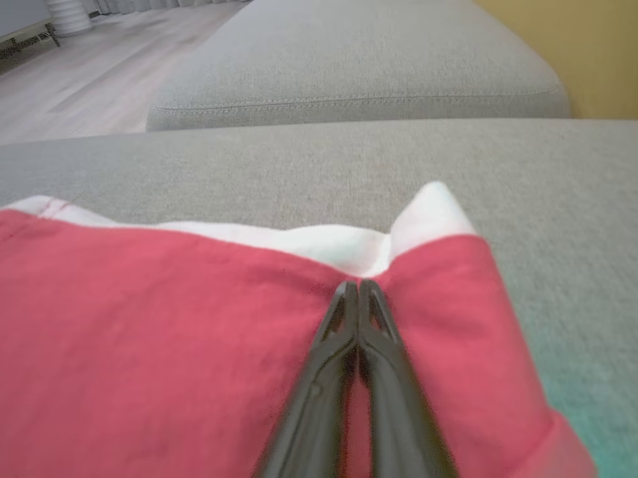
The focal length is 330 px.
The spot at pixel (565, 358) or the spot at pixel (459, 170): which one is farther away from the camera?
the spot at pixel (459, 170)

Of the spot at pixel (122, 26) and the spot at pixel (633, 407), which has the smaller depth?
the spot at pixel (633, 407)

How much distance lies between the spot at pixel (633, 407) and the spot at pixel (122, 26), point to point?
about 353.0 cm

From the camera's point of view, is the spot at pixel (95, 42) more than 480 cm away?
no

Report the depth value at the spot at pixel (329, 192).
about 16.7 cm

